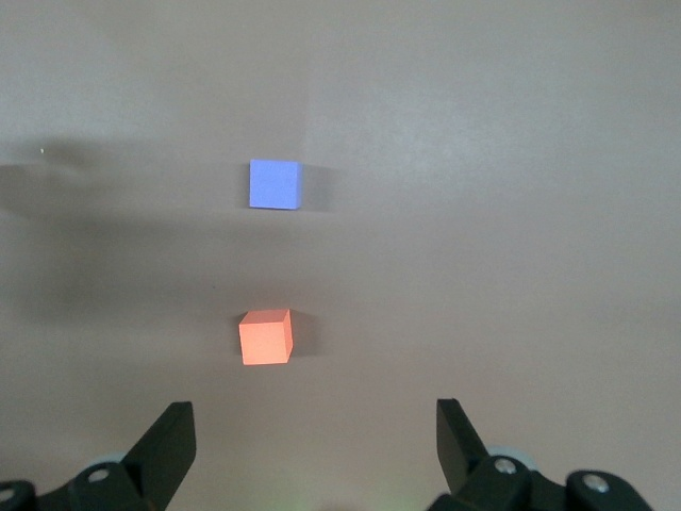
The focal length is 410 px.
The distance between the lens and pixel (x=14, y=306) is 25 inches.
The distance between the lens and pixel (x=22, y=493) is 4 inches.
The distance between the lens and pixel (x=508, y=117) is 22 inches.
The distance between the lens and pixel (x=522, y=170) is 23 inches.
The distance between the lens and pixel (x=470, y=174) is 23 inches.
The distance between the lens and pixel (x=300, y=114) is 22 inches.
